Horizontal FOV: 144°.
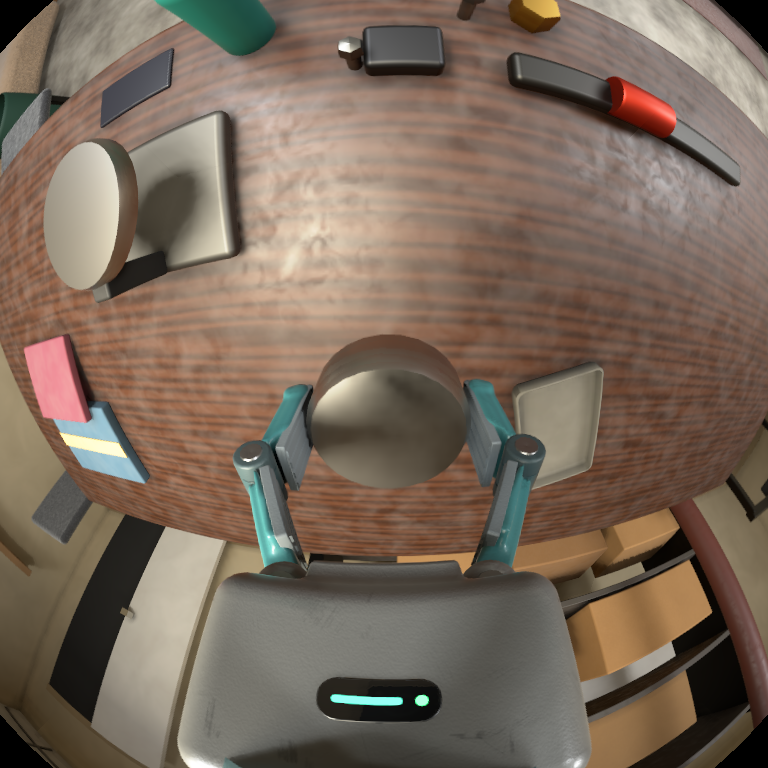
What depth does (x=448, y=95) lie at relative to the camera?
0.209 metres

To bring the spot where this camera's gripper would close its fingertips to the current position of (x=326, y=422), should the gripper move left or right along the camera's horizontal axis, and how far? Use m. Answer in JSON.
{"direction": "left", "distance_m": 0.025}

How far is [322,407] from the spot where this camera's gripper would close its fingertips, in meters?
0.033

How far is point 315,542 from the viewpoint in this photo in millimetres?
617

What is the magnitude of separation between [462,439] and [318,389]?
0.203 feet

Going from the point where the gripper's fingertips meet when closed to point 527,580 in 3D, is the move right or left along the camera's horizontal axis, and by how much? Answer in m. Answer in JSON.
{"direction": "right", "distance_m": 0.025}

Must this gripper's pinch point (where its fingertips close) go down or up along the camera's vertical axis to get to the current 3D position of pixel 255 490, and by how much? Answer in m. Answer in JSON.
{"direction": "down", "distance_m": 0.022}

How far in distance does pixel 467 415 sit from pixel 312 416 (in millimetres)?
61

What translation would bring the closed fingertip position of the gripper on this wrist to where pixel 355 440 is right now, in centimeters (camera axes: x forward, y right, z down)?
(-1.2, -1.4, 0.9)

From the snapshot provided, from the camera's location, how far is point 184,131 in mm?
200

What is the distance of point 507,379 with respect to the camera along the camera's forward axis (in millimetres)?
384

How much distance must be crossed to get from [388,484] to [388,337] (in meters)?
0.067

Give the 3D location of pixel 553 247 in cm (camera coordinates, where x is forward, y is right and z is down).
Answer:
(29.1, 19.6, -15.8)

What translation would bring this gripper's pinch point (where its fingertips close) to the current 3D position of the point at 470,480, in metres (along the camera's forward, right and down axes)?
(0.353, 0.145, 0.150)

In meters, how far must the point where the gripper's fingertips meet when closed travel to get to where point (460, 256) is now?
0.243

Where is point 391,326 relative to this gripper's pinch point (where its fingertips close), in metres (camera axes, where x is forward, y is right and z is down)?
(0.216, 0.007, -0.081)

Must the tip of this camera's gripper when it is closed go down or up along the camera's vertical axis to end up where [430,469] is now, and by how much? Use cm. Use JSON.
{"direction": "down", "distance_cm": 2.4}

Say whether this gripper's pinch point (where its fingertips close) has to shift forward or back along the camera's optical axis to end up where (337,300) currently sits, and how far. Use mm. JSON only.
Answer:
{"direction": "forward", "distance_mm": 201}

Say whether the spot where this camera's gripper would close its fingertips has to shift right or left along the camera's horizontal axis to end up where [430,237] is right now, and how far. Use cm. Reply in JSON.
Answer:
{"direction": "right", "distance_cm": 4.7}

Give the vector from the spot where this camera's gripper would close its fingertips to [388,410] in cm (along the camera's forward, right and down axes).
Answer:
(-2.0, 0.0, -0.4)
